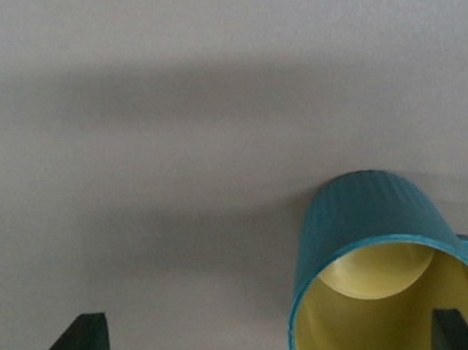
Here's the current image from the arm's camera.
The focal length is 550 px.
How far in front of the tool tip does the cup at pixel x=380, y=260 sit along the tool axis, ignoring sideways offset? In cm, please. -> 12.5 centimetres from the fingertips.
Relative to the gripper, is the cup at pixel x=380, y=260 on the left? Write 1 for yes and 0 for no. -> 0
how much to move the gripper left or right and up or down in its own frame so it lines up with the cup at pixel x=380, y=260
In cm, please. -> It's 5.1 centimetres to the right and 2.9 centimetres down in the gripper's frame.
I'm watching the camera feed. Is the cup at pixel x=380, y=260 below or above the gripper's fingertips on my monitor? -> In the photo, the cup at pixel x=380, y=260 is above the gripper's fingertips.
